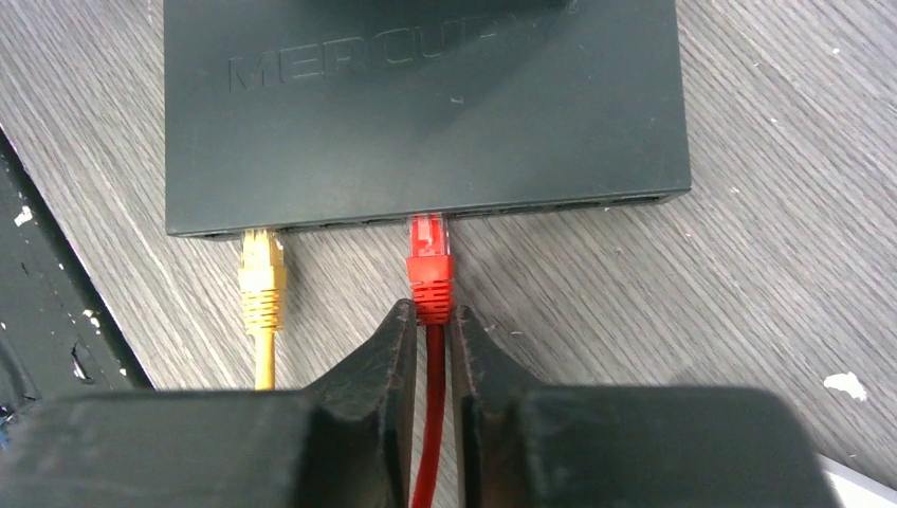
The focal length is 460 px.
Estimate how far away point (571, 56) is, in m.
0.126
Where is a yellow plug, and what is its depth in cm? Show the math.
Pixel: (262, 272)
Endpoints: (243, 309), (282, 309)
Size in the image = 282 − 243 = 39 px
True size ≈ 1.2 cm
Distance from the camera = focal length × true size / size in the image = 460 × 1.2 / 39 = 14.2 cm
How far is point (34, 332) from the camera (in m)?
0.185
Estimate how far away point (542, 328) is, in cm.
14.6
